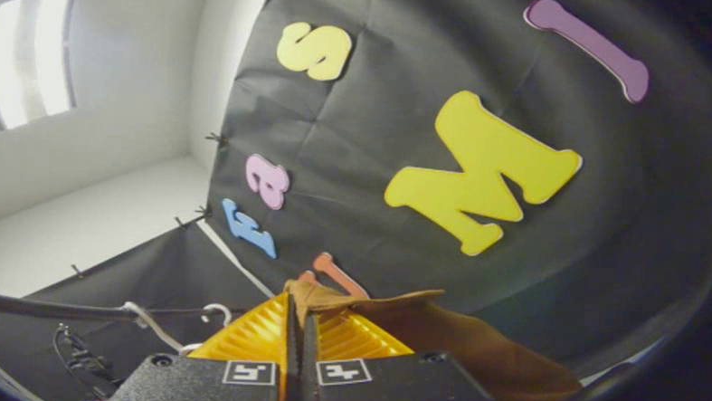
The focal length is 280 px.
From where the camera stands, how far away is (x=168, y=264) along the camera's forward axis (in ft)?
3.348

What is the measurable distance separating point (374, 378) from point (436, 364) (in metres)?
0.022

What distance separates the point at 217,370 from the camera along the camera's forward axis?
59 millimetres

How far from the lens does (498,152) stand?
413 mm

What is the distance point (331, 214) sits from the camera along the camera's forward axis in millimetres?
733

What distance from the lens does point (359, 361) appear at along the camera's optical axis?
0.073 metres

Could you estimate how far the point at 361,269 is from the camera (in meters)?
0.756

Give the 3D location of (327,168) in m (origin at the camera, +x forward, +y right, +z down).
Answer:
(0.671, -0.070, -0.088)

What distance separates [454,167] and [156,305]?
4.395ft

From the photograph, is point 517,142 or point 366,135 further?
point 366,135

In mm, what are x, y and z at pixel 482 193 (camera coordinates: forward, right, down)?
(476, 245, -17)

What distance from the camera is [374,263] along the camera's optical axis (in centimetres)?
73.1

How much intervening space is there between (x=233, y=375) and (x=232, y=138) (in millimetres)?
884

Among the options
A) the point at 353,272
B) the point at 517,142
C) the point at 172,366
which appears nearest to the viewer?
the point at 172,366

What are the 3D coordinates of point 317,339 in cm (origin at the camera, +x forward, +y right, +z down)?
(9.4, -1.2, 6.2)

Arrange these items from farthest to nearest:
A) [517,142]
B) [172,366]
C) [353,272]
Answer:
[353,272] > [517,142] > [172,366]

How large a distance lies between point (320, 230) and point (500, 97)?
608mm

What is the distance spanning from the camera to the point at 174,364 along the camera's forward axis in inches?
2.17

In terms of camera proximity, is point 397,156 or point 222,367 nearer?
point 222,367

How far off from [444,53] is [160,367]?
0.513 m

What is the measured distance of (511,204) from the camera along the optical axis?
1.484 feet

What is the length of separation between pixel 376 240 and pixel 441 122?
0.385m

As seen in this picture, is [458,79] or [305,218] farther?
[305,218]
